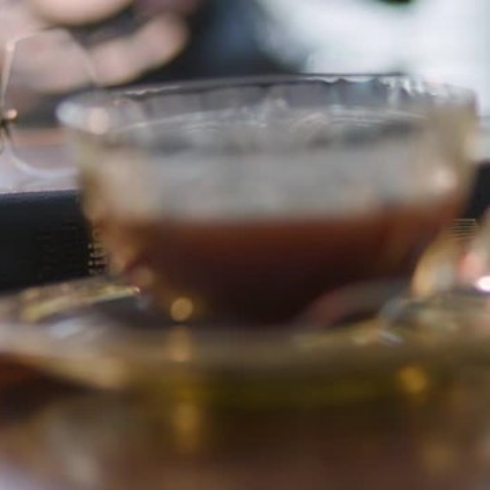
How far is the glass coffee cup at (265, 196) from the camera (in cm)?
57.7
